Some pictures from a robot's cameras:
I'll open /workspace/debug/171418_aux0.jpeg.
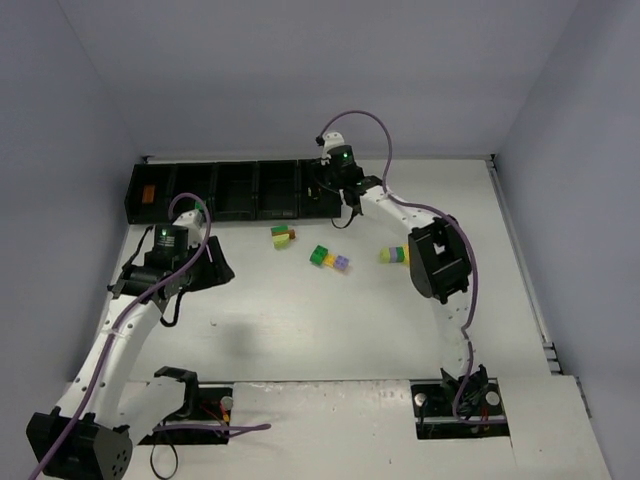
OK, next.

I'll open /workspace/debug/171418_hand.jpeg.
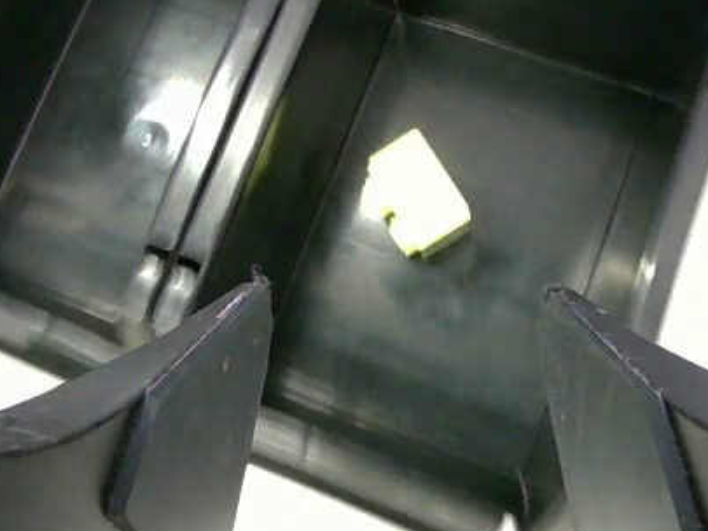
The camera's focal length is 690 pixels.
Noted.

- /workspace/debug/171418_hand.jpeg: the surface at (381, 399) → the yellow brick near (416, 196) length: 75 mm.
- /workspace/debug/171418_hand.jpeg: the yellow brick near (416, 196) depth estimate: 213 mm.
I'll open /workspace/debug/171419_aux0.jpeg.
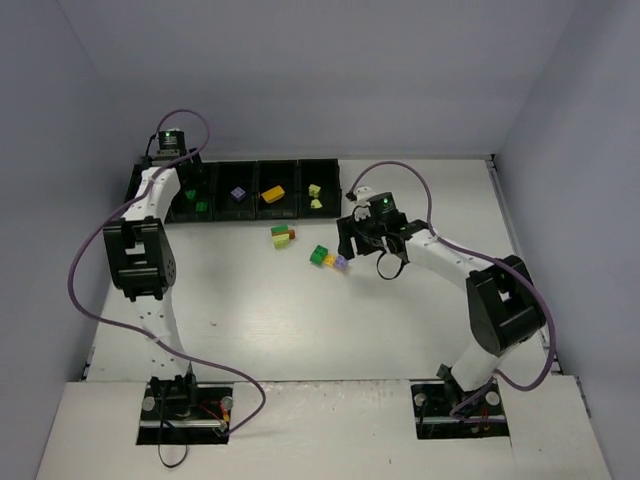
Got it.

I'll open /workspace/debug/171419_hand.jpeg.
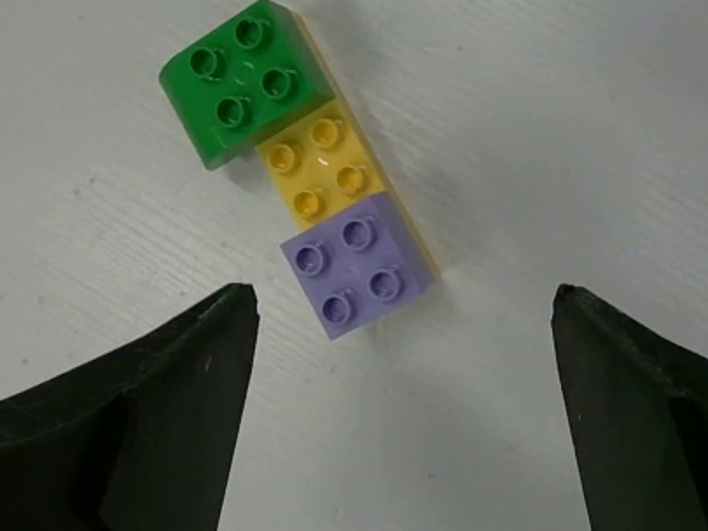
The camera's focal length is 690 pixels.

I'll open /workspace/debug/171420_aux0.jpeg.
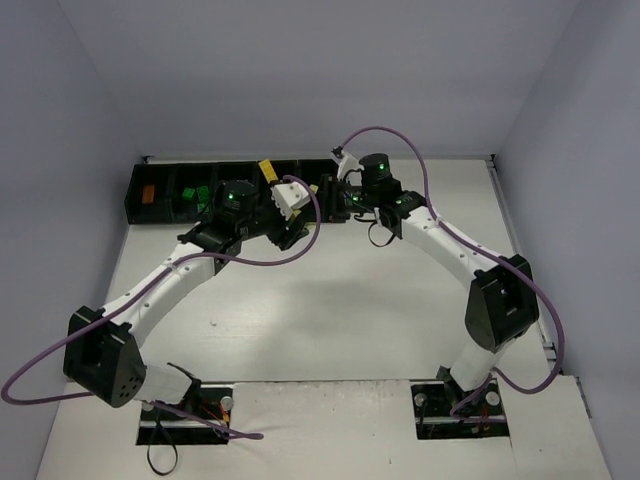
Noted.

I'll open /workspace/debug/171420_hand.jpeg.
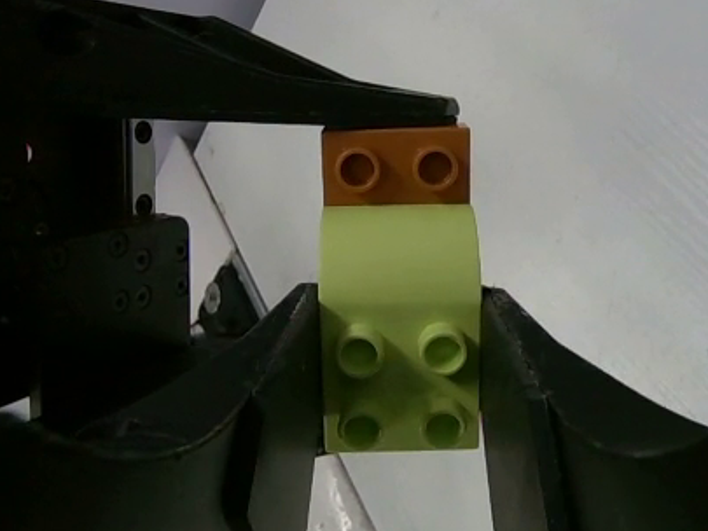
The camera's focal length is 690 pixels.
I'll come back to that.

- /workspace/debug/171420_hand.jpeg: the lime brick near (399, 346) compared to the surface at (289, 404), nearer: The surface at (289, 404).
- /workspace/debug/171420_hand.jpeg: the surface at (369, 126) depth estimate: 144 mm.
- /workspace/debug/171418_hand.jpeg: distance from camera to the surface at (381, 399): 244 mm.
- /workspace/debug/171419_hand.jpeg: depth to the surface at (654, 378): 90 mm.
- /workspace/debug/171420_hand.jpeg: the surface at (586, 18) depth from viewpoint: 371 mm.
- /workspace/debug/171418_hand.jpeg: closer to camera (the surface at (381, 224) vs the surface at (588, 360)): The surface at (588, 360).
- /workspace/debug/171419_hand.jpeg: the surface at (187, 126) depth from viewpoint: 206 mm.
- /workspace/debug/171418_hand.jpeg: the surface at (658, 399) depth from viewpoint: 83 mm.
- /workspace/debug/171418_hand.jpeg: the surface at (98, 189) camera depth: 267 mm.
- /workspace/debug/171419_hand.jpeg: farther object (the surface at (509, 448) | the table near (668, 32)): The surface at (509, 448).
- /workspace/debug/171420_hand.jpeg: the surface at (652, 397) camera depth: 335 mm.
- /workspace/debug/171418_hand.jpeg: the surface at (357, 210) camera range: 250 mm.
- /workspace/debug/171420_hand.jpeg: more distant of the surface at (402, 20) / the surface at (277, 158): The surface at (277, 158).
